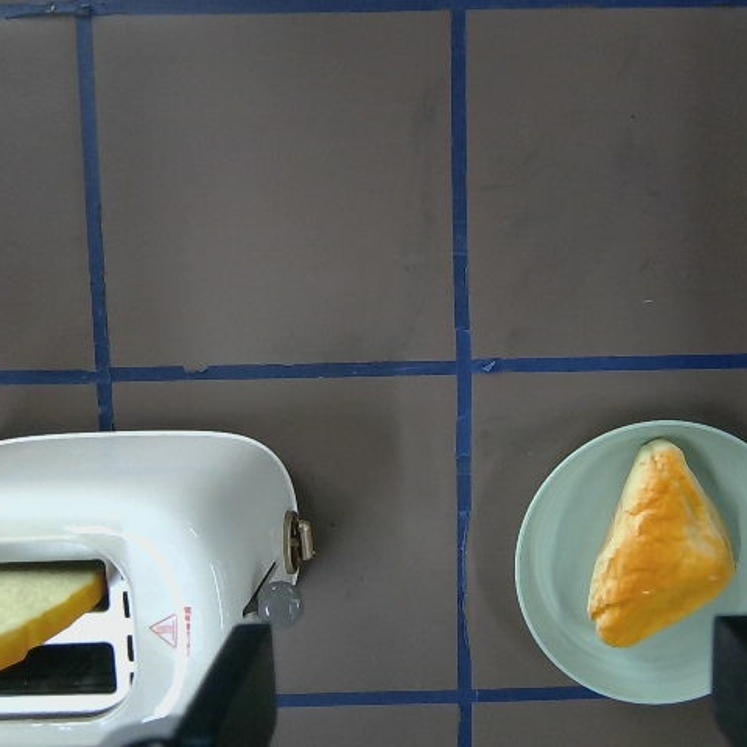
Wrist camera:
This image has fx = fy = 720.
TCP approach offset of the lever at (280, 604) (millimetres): 199
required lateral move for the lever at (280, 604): left
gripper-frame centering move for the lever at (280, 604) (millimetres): left 90, then down 77
